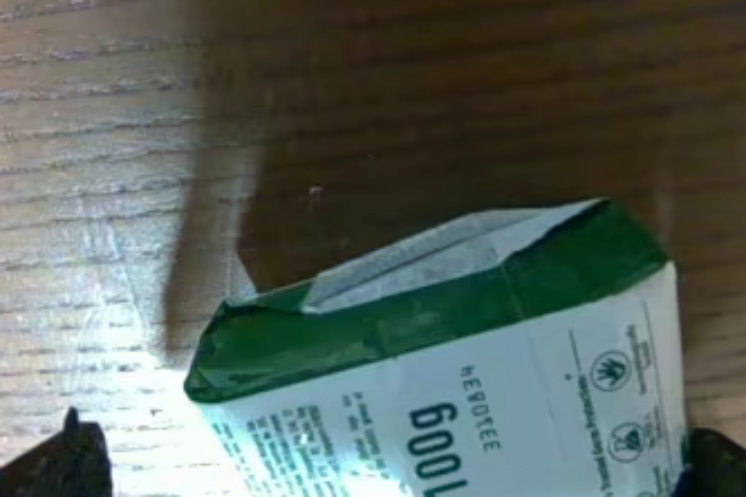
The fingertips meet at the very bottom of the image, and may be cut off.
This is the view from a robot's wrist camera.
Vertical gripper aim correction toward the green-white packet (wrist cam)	Up
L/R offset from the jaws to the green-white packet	Right 0.005 m
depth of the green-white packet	0.076 m
